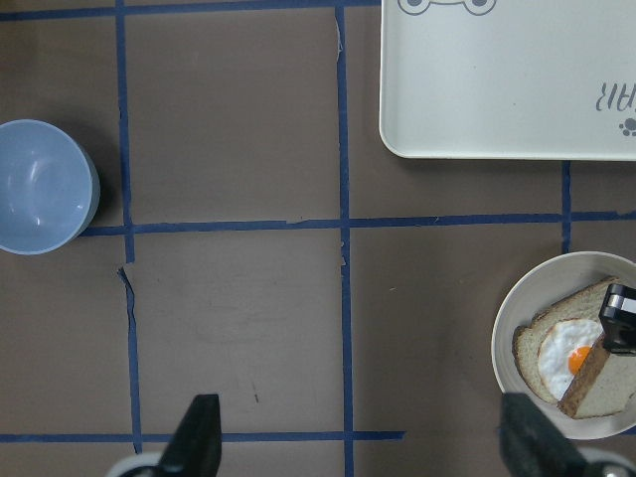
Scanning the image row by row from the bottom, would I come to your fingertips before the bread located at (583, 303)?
Yes.
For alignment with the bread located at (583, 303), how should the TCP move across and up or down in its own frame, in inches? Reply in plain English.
Go 10.4 inches right and 1.7 inches down.
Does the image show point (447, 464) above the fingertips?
No.
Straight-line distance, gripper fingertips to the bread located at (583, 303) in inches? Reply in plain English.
16.5 inches, roughly.
